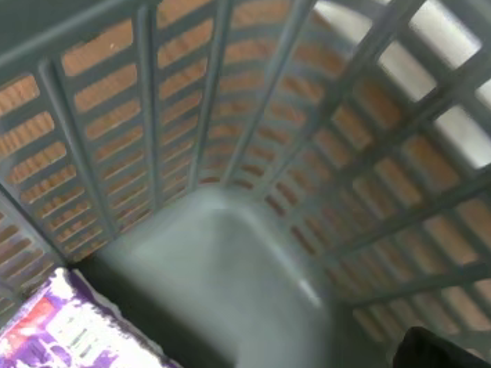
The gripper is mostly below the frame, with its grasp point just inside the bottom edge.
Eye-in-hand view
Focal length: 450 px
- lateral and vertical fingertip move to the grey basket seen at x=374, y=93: 86mm right and 25mm up
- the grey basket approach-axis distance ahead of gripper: 124mm
